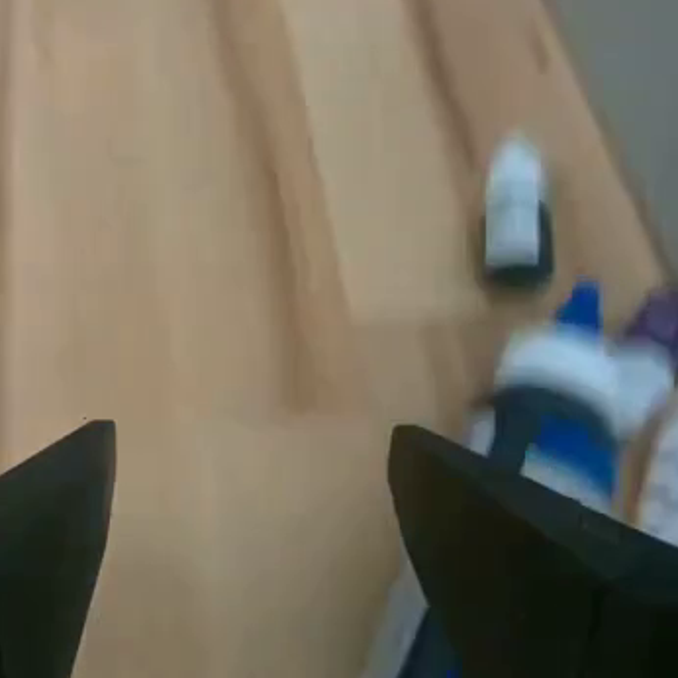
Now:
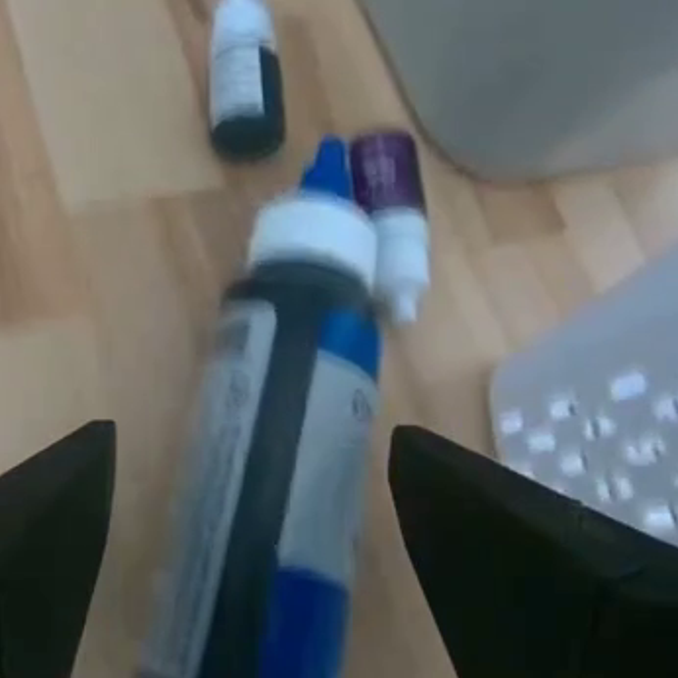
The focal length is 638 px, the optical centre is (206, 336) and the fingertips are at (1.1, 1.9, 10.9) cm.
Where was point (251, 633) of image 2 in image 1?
out of view
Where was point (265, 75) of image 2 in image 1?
[540, 229]
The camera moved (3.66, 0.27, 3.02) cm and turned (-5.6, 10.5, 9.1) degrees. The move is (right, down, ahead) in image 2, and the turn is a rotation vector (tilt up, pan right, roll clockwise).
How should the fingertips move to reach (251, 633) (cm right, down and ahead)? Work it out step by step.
In image 1: out of view, so can't triangulate
Estimated depth ≈ 9.1 cm
Right of the camera = (x − centre x) × depth ÷ focal length = (251 − 206) × 9.1 ÷ 638 = 0.6 cm
Down from the camera = (y − centre y) × depth ÷ focal length = (633 − 336) × 9.1 ÷ 638 = 4.2 cm
From the fingertips = (right, down, depth) − fingertips = (0.6, 4.2, 9.1) − (1.1, 1.9, 10.9) = (-0.5, 2.3, -1.8) cm
Would the fingertips close on that exact spot? maybe
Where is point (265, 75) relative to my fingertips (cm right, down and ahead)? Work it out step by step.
In image 1: (540, 229)
Lens distortion: small
Without the rotation = (540, 229) rotated by (5.6, -10.5, -9.1) degrees = (385, 133)
Parallax in x = 385 − 265 = 120 px
Pixels from centre = 385 − 206 = 179 px
Depth = (focal length × move right − pixels from centre × move ahead) ÷ parallax = (638 × 3.66 − 179 × 3.02) ÷ 120 = (2335.08 − 540.58) ÷ 120 = 1794.5 ÷ 120 = 15.0 cm
Right of the camera = (x − centre x) × depth ÷ focal length = (265 − 206) × 15.0 ÷ 638 = 1.4 cm
Down from the camera = (y − centre y) × depth ÷ focal length = (75 − 336) × 15.0 ÷ 638 = -6.1 cm
From the fingertips = (right, down, depth) − fingertips = (1.4, -6.1, 15.0) − (1.1, 1.9, 10.9) = (0.3, -8.0, 4.1) cm
Would the fingertips close on that exact spot? no
